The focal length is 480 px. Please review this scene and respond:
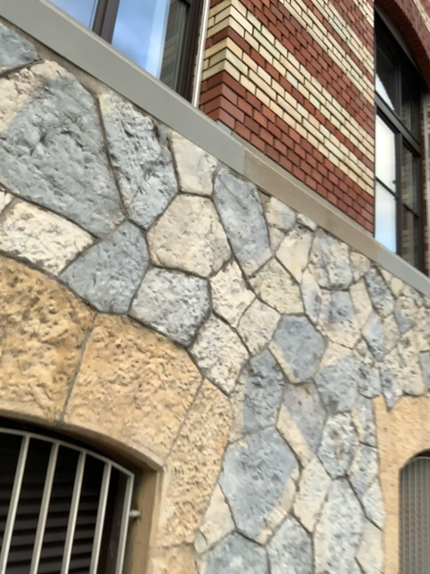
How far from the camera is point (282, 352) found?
240 centimetres

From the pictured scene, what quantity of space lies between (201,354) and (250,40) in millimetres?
1860

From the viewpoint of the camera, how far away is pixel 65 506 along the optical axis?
67.5 inches

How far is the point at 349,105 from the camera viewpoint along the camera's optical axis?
357cm

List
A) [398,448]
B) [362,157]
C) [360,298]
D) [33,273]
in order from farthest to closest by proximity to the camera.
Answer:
1. [362,157]
2. [398,448]
3. [360,298]
4. [33,273]

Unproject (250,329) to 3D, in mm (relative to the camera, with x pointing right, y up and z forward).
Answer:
(168, -223, 2209)

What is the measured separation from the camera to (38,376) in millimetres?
1446

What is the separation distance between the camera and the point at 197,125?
6.98 ft

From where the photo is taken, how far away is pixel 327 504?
8.15ft

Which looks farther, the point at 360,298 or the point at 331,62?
the point at 331,62

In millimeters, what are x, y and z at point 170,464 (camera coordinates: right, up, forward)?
(-161, -670, 1763)

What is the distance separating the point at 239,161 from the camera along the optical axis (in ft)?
7.58

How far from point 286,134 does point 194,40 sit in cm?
74

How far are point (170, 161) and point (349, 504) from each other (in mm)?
2046

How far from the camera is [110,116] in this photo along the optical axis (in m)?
1.76

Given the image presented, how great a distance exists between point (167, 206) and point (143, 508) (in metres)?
1.14

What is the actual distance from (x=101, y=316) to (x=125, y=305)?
118 mm

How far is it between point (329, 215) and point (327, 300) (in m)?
0.55

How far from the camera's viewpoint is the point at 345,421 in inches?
106

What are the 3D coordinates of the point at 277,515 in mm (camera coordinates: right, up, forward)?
(277, -1022, 2098)

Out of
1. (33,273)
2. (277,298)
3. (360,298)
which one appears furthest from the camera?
(360,298)

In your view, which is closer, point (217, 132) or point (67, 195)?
point (67, 195)

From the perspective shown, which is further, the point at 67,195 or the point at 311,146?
the point at 311,146
